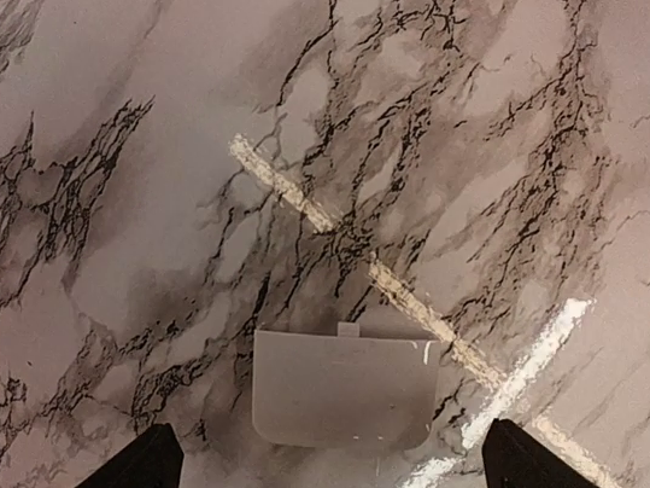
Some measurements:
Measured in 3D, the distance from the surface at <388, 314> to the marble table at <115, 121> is 12 cm.
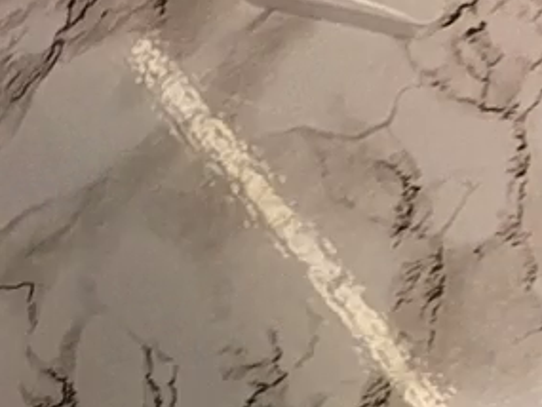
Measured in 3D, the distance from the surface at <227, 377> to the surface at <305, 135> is 6 cm.
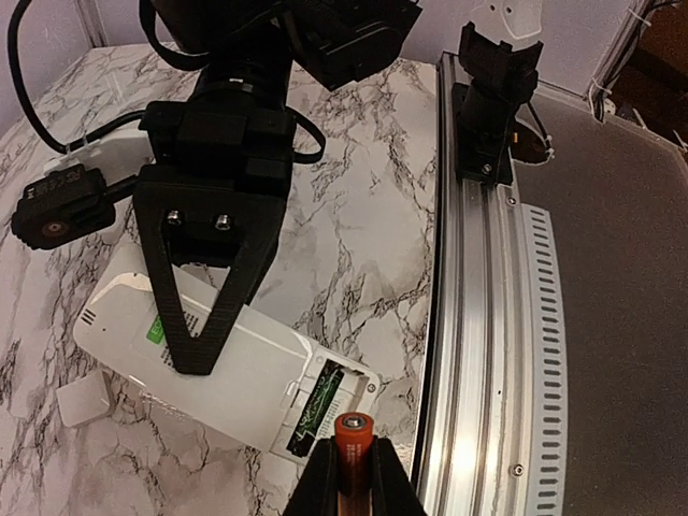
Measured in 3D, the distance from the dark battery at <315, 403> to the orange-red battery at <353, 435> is 7 cm.
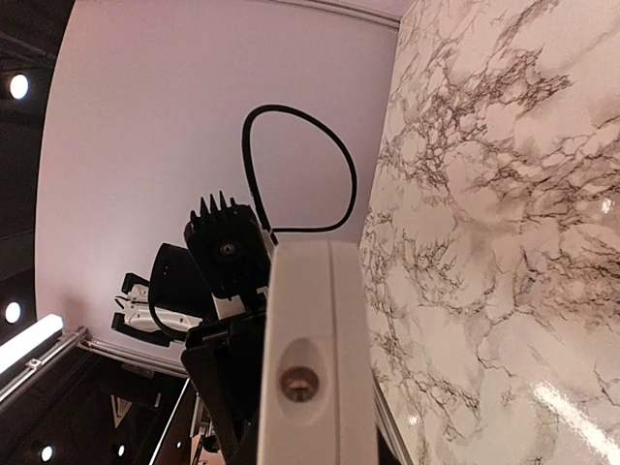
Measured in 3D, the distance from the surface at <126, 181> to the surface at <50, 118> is 33 cm.
